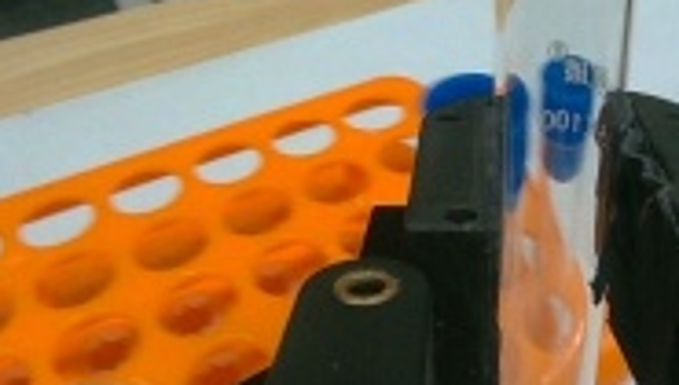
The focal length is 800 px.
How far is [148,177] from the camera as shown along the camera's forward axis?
23.3 cm

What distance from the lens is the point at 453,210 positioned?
0.08 meters

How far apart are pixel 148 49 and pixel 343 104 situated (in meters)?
0.19

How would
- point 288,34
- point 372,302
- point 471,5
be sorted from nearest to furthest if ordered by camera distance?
point 372,302 → point 471,5 → point 288,34

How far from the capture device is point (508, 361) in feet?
0.31

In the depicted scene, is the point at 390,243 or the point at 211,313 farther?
the point at 211,313

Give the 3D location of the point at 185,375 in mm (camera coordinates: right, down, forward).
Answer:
(-32, 39, 181)

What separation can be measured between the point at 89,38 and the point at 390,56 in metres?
0.16

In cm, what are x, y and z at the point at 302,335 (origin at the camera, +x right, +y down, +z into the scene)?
(-0.3, 1.1, 6.7)

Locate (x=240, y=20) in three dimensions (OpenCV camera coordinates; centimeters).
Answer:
(-4.9, -8.9, 41.7)

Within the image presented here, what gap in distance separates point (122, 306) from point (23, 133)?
0.16 m

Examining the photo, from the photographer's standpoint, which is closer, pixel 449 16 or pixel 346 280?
pixel 346 280

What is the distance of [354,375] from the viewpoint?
62 millimetres

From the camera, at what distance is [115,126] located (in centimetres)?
32.7

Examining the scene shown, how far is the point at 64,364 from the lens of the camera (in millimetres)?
188

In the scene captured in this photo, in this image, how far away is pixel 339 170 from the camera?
0.746ft

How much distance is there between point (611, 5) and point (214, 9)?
0.38 m

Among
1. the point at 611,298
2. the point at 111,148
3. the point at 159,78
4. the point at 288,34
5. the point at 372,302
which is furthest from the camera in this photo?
the point at 288,34

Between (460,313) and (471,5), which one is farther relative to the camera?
(471,5)

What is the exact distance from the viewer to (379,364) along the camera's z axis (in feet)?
0.20

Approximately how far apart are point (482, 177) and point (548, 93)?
0.01m

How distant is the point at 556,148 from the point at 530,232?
1.3 centimetres

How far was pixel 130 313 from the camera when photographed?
195 mm
